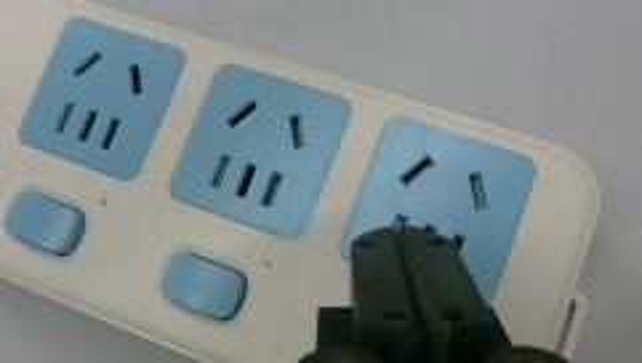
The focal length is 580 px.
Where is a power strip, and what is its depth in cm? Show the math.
Pixel: (142, 166)
Edge pixels: (195, 355), (284, 65)
Size in the image = √((284 - 195)² + (355 - 65)²) = 303 px
Actual size ≈ 6.9 cm
Depth = focal length × actual size / size in the image = 580 × 6.9 / 303 = 13.2 cm
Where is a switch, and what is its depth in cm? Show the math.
Pixel: (203, 284)
Edge pixels: (165, 272), (243, 301)
Size in the image = √((243 - 165)² + (301 - 272)²) = 83 px
Actual size ≈ 1.9 cm
Depth = focal length × actual size / size in the image = 580 × 1.9 / 83 = 13.3 cm
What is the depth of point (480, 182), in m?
0.123
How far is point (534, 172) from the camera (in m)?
0.122
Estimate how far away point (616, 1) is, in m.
0.158
